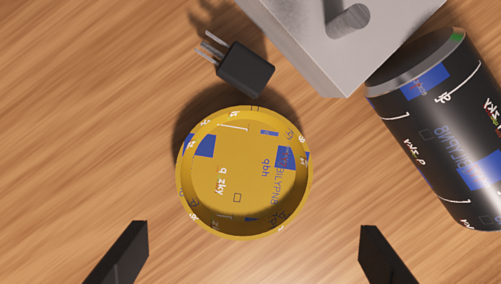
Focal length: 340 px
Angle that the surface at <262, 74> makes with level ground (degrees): 0
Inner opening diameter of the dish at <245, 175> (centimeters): 8.8
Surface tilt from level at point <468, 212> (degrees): 64
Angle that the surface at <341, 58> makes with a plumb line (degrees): 90
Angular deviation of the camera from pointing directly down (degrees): 10
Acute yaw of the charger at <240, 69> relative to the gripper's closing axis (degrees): 32
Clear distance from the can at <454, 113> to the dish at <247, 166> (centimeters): 4.8
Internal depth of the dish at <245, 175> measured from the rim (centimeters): 1.1
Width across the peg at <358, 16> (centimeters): 1.2
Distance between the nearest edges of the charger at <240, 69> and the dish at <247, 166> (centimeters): 0.5
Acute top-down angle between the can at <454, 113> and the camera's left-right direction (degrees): 51
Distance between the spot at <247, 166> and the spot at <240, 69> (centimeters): 7.0
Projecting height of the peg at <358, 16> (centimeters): 3.1
